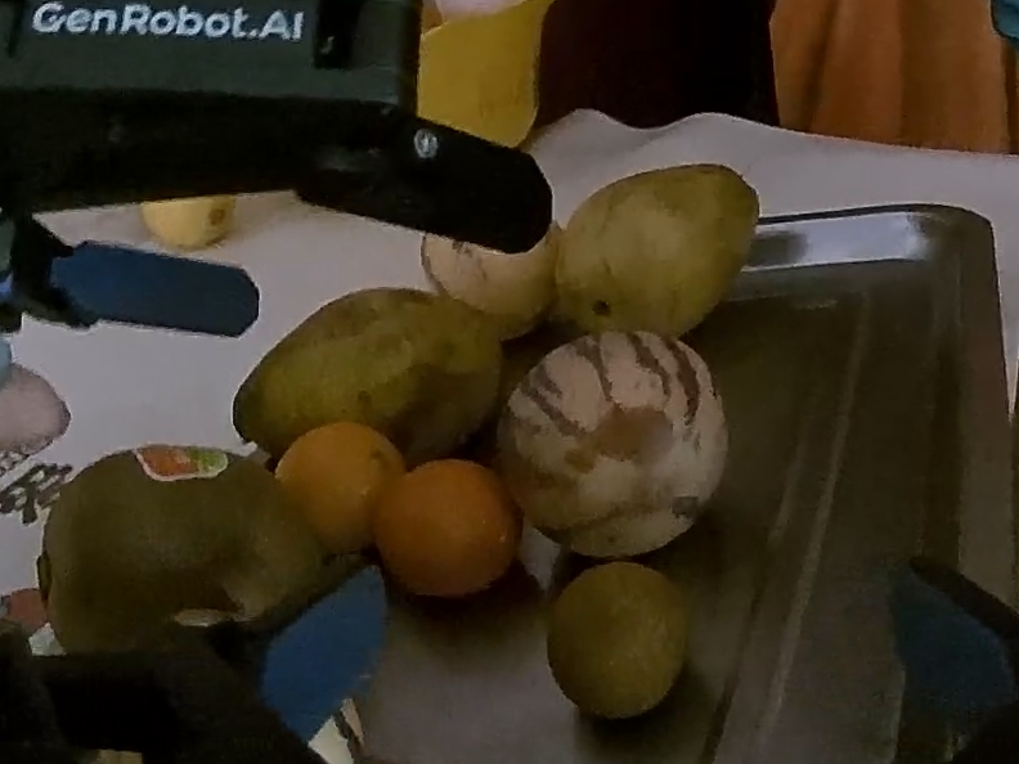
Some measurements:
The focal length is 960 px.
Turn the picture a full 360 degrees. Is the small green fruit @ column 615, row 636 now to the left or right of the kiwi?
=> right
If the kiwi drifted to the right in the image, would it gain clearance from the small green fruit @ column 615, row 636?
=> no
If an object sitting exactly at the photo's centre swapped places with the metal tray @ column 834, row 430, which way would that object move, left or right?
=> right
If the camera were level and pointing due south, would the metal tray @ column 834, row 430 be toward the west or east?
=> west
